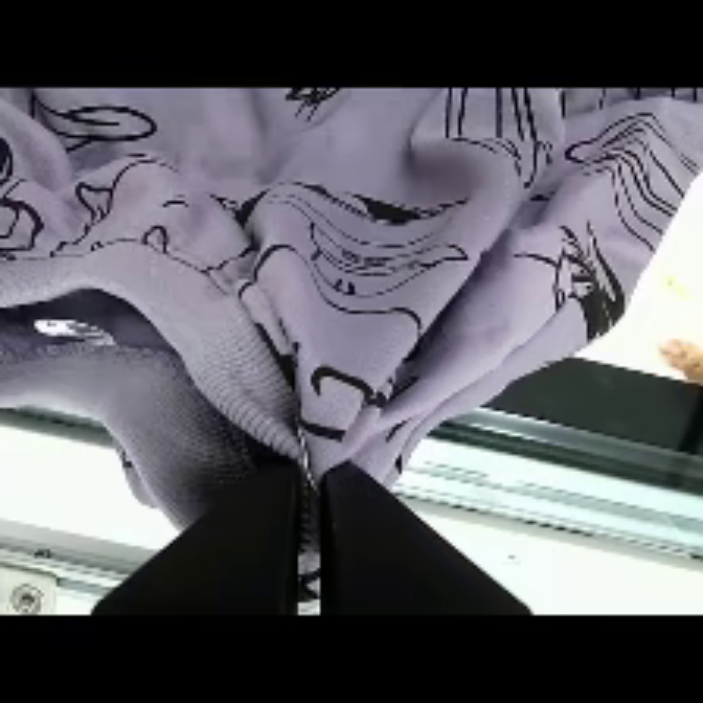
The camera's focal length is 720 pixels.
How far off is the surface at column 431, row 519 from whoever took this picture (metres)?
0.437m
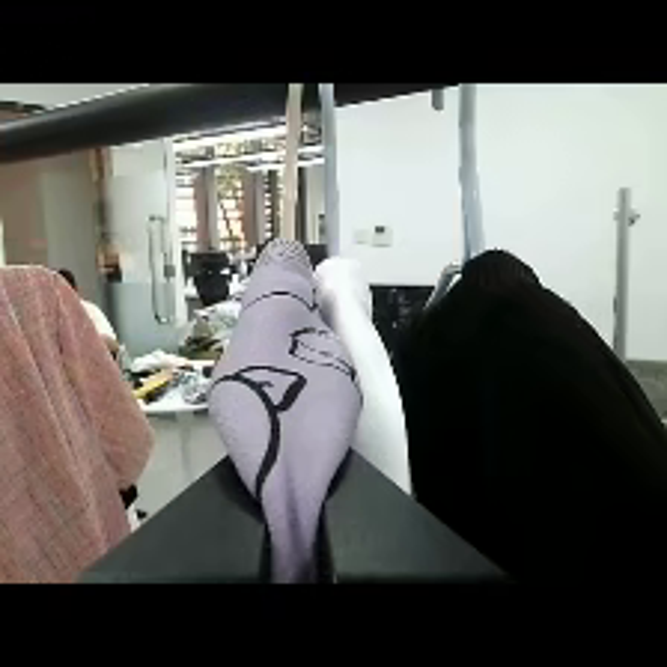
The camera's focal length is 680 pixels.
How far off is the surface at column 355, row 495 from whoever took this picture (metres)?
0.127m
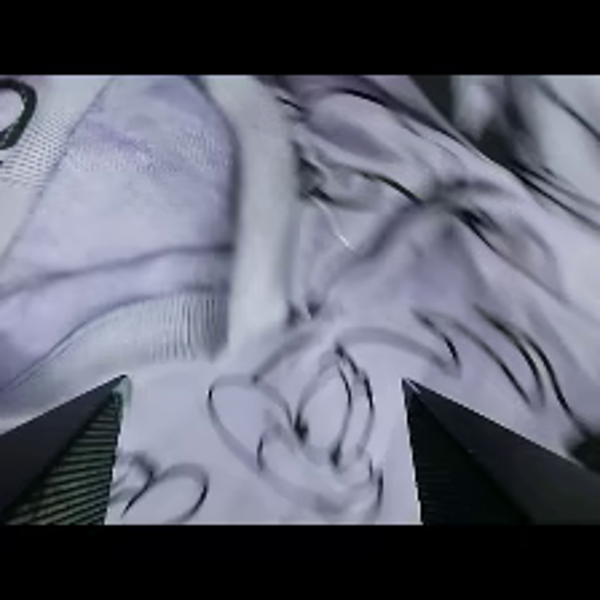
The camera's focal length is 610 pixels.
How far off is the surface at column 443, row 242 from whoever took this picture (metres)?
0.245m
